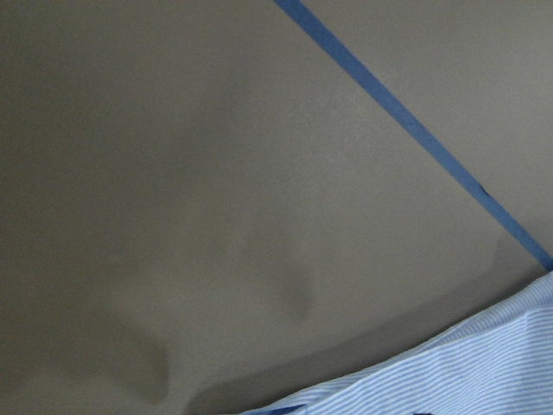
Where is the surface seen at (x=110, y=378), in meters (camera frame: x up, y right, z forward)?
(-0.063, -0.063, 0.151)

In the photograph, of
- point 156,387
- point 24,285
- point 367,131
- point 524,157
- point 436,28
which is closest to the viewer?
point 24,285

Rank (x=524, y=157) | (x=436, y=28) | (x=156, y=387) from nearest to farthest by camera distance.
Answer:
(x=156, y=387), (x=436, y=28), (x=524, y=157)

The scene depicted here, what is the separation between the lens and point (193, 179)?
0.165m

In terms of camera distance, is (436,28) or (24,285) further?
(436,28)

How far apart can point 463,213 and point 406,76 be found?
8.7 centimetres

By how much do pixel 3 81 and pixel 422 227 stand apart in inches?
7.92

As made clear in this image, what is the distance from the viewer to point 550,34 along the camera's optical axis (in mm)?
277

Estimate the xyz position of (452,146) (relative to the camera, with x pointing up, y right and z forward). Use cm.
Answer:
(3.6, 10.0, 23.0)

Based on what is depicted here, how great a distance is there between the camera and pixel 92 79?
147mm

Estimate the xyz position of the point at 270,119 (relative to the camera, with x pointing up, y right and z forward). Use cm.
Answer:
(4.1, -0.3, 18.1)

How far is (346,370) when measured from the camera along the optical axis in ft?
0.656

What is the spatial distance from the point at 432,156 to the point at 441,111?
0.026 meters

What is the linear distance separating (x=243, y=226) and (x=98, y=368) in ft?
0.254

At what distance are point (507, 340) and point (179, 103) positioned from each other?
231 millimetres

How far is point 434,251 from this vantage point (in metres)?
0.227

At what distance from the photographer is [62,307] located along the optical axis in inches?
5.65

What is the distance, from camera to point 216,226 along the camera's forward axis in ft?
0.556

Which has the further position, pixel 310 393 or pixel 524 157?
pixel 524 157

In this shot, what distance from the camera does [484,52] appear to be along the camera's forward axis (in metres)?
0.244

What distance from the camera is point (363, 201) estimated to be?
0.670 feet

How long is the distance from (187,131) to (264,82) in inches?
1.68

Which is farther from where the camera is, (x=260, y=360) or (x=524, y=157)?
(x=524, y=157)
